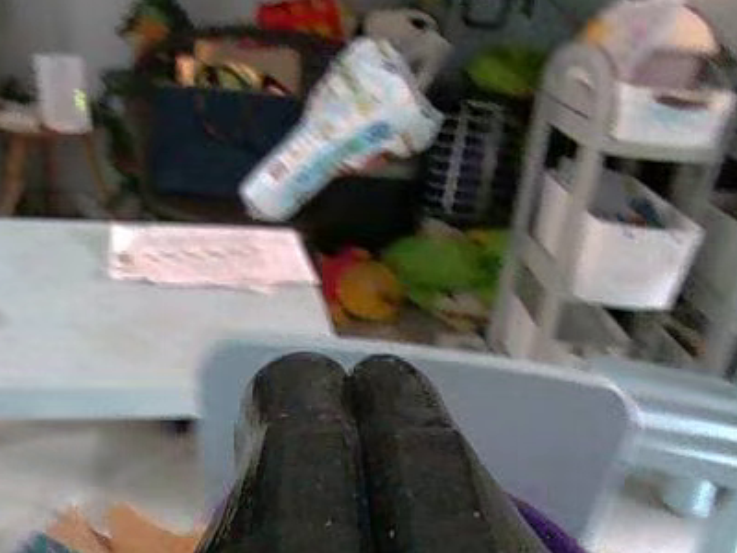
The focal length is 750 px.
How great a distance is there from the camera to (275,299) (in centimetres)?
104.3

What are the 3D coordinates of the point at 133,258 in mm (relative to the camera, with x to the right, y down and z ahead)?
(-351, -26, 1096)

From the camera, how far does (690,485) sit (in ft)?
4.771

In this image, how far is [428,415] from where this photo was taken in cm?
7.9

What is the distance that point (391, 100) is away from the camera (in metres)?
1.453

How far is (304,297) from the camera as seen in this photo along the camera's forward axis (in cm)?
106.1

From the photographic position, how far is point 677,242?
139.2 centimetres

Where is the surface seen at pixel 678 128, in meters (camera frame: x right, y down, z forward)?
(0.530, -0.252, 1.374)

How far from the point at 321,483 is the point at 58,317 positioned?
3.102ft

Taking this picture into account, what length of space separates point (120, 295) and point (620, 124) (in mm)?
905

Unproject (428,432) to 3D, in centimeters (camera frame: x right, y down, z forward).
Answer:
(0.6, 1.6, 7.5)

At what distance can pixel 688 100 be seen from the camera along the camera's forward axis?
1357 millimetres

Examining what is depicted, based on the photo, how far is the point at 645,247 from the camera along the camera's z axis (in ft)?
4.559

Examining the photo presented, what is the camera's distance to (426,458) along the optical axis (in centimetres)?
7.0
